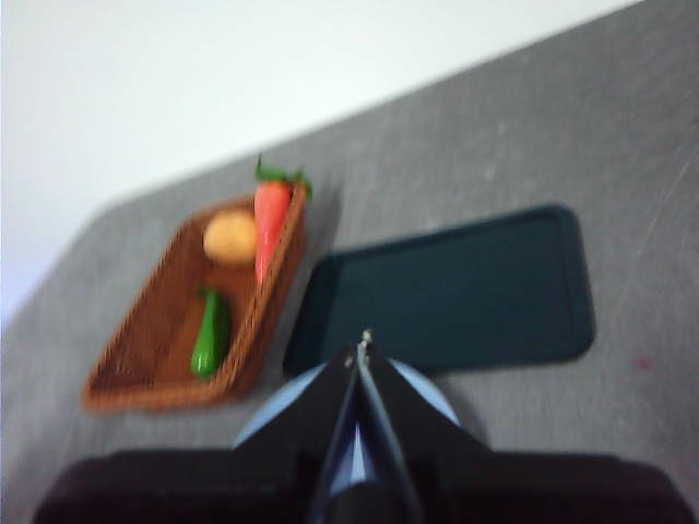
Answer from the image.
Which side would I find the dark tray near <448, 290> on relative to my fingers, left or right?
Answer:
Right, I think.
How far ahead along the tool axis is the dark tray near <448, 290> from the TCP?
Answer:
That'd be 28 centimeters.
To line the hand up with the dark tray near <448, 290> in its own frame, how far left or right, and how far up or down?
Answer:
Go 8 centimeters right and 11 centimeters down.
